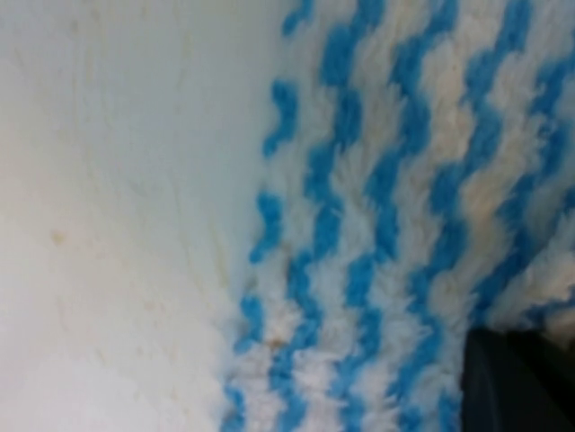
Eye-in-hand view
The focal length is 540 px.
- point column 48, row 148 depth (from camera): 10.6 cm
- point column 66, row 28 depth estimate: 9.9 cm
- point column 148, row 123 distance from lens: 10.4 cm
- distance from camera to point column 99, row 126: 10.5 cm
